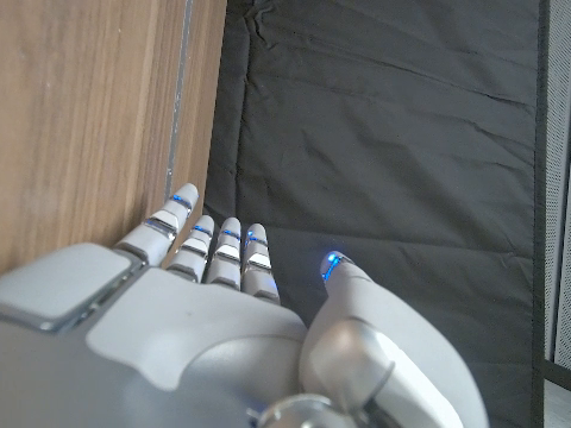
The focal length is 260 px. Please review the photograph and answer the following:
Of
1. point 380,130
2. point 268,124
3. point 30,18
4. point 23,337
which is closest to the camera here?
point 23,337

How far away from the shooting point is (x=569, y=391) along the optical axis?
3.575 ft

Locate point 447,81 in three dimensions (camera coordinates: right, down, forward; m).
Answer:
(0.383, -0.290, 0.652)

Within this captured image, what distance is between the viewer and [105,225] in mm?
132

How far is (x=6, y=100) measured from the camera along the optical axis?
7.0 cm

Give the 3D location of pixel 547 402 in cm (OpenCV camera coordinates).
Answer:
(94.4, 63.1, 98.6)

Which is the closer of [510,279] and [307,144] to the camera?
[307,144]

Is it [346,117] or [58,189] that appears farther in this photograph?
[346,117]

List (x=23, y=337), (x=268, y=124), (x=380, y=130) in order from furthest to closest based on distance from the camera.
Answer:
(x=380, y=130), (x=268, y=124), (x=23, y=337)

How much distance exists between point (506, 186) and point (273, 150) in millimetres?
571

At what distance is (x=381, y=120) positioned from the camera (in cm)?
60.4

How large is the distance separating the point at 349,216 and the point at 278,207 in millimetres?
152

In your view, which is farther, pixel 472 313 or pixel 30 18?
pixel 472 313

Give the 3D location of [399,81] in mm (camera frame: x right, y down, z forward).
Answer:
(258, -280, 623)

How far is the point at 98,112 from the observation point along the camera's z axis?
0.12 m

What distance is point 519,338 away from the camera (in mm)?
633

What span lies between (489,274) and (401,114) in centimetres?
39.6

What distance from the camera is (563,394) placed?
3.516ft

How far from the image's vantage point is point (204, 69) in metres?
0.35

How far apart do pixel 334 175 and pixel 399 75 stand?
273 mm

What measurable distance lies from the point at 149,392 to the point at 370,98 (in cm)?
65.3

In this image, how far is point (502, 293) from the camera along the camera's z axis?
634 millimetres
